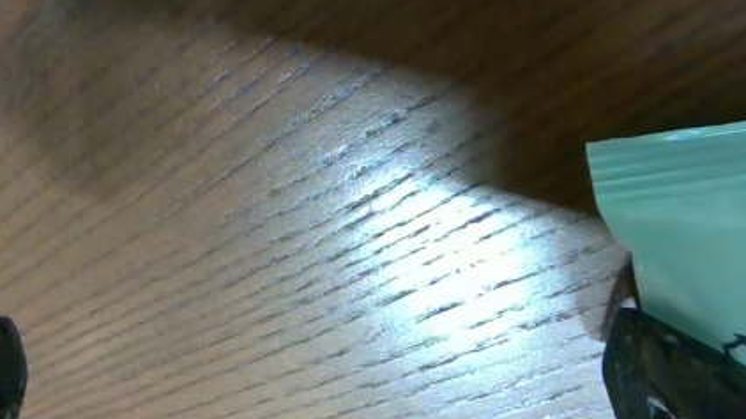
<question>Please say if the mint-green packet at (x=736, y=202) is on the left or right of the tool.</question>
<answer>right</answer>
